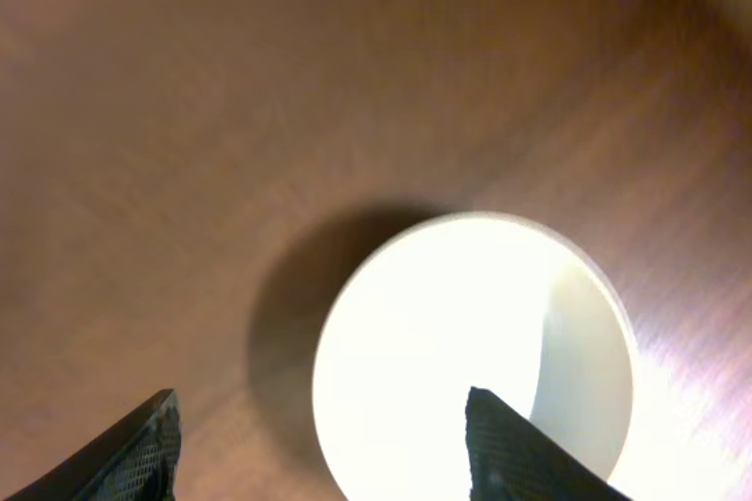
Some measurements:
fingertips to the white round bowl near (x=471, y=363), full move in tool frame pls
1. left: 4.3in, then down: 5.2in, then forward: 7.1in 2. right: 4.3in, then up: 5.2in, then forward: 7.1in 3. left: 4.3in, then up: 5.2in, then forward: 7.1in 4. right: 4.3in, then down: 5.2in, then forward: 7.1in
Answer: 4
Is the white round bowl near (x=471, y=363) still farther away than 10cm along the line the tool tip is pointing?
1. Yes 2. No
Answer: 1
